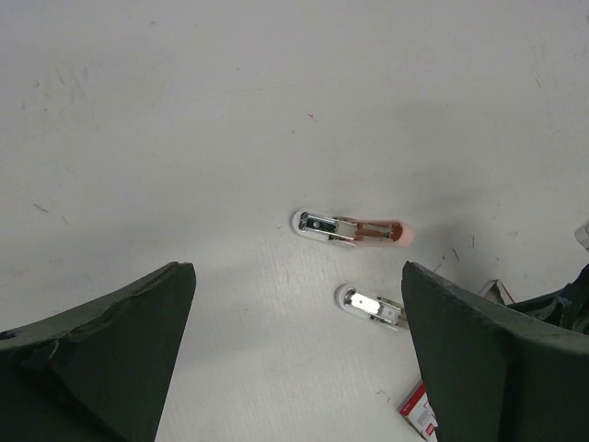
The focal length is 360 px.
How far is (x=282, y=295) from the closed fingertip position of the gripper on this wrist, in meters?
0.197

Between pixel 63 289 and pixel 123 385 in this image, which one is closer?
pixel 123 385

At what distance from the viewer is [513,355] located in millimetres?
71

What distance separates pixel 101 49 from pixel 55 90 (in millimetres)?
56

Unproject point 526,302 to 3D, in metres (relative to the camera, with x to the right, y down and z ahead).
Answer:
(0.223, 0.075, 0.343)

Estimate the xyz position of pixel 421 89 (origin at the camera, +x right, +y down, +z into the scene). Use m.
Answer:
(0.146, -0.155, 0.413)

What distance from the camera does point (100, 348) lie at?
0.083m

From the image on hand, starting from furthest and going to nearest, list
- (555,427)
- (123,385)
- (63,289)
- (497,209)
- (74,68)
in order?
(497,209) → (74,68) → (63,289) → (123,385) → (555,427)

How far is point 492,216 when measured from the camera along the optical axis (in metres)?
0.416

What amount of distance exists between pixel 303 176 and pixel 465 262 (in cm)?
20.5

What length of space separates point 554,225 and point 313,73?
344 millimetres

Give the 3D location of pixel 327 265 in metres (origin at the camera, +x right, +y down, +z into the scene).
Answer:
(0.032, 0.040, 0.355)

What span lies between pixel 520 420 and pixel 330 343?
287 millimetres

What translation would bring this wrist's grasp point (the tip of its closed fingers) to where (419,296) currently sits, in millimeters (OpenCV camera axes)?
(44, 7, -23)

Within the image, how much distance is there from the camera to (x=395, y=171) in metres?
0.389

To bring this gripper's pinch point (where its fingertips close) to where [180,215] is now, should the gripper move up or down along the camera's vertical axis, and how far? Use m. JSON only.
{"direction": "up", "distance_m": 0.026}

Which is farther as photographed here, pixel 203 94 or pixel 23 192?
pixel 203 94

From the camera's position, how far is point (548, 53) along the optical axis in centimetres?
47.5

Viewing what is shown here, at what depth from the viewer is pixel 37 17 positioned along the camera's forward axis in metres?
0.316

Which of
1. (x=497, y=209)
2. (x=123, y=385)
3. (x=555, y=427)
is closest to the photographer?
(x=555, y=427)

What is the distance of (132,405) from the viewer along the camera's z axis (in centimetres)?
9.9

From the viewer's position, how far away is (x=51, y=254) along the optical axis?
29.5 centimetres

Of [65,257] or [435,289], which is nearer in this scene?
[435,289]

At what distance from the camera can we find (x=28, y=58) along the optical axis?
0.310 meters

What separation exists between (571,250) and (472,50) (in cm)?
27.5

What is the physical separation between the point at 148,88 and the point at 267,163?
0.424ft

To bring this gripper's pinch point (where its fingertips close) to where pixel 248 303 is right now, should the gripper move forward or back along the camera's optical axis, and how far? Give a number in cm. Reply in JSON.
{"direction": "forward", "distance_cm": 18.1}
